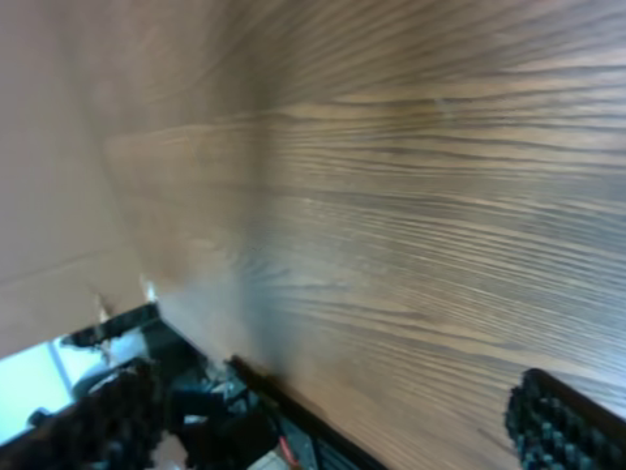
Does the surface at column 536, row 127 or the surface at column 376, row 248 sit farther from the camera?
the surface at column 376, row 248
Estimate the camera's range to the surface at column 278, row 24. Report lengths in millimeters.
approx. 336 millimeters
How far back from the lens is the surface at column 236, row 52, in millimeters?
approx. 398 millimeters
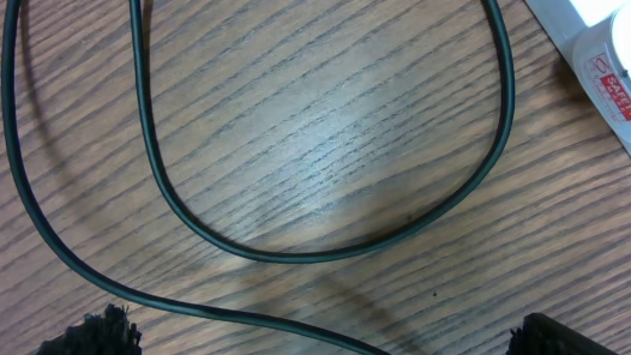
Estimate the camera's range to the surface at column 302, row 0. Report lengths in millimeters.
approx. 178 millimeters
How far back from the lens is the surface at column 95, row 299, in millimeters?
approx. 187 millimeters
